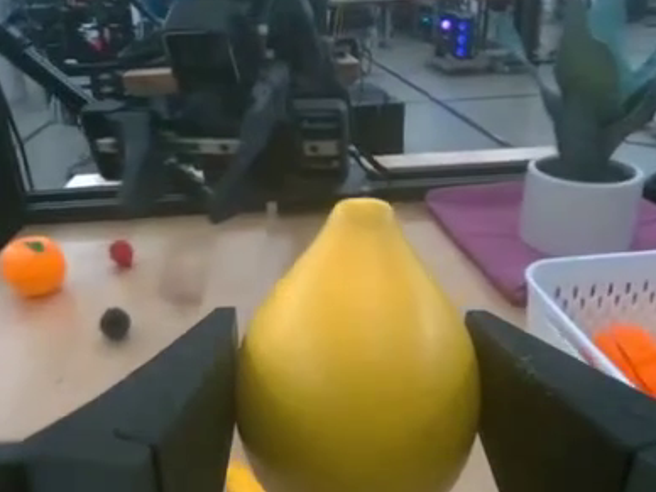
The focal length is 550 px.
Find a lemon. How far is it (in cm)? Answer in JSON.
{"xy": [357, 374], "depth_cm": 8.6}
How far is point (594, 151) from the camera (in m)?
0.48
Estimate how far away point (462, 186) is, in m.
0.65
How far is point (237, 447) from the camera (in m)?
0.33
